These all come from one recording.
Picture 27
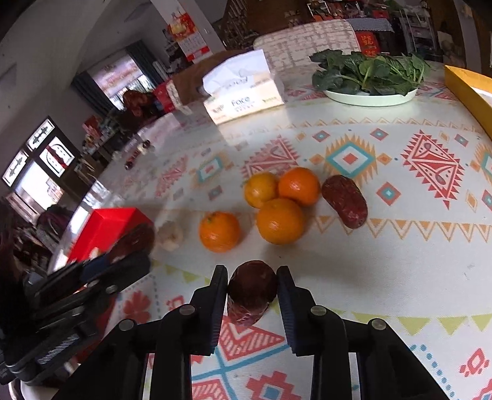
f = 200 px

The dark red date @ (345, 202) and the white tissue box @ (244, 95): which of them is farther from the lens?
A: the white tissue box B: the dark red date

A

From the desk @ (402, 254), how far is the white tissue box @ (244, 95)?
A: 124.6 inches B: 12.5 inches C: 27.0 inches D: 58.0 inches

B

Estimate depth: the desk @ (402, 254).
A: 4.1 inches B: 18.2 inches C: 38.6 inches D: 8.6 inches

A

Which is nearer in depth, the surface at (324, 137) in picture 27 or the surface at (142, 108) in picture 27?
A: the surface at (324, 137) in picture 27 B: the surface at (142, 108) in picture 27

A

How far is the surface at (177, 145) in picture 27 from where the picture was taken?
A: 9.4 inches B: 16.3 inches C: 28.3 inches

B

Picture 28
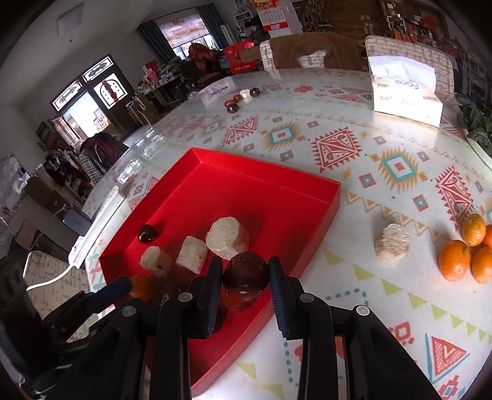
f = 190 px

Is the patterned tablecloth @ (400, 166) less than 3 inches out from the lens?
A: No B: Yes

A

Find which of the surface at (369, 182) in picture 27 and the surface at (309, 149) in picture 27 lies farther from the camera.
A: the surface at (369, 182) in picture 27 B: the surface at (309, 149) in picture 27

B

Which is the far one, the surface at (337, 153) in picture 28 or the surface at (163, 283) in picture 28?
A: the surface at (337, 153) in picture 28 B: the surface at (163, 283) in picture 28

A

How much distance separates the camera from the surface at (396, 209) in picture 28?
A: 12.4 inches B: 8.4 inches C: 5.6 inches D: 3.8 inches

C

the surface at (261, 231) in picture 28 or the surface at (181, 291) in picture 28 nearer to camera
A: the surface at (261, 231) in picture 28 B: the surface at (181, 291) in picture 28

B

